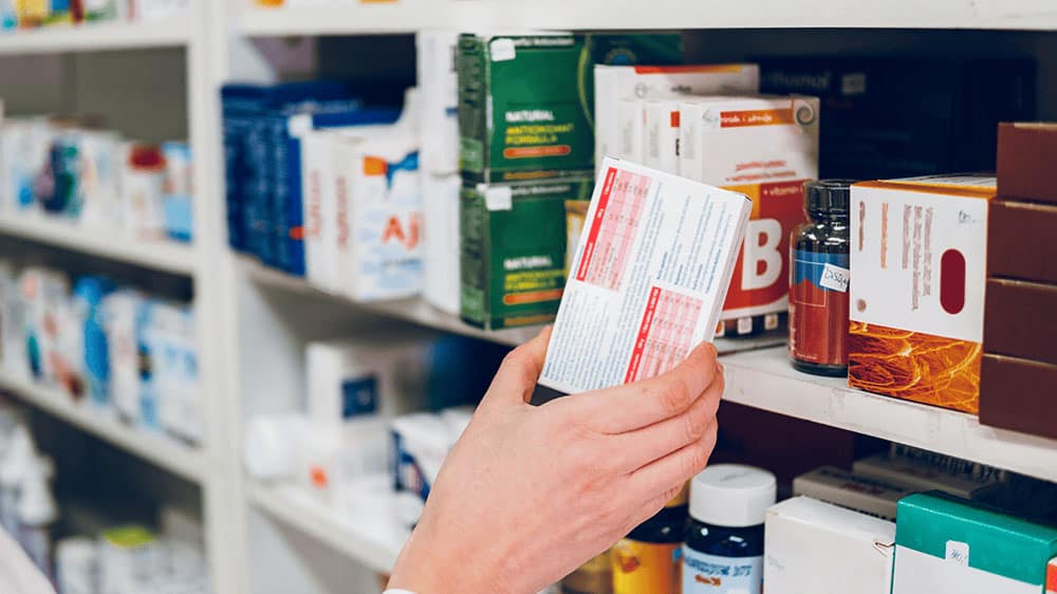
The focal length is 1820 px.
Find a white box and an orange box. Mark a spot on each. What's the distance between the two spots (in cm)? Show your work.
White box: pixel (644, 277), depth ≈ 102.6 cm
Orange box: pixel (920, 288), depth ≈ 97.2 cm
Difference across the image ≈ 14.4 cm
Depth difference = 102.6 - 97.2 = 5.4 cm
Distance = sqrt(difference across the image^2 + depth difference^2) = sqrt(14.4^2 + 5.4^2) = 15.4 cm
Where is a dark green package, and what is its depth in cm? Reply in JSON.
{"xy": [515, 251], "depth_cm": 118.4}
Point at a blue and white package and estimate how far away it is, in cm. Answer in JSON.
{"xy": [382, 215], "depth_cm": 128.0}
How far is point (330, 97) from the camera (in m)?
1.441
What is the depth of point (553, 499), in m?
0.983
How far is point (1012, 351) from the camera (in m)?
0.926
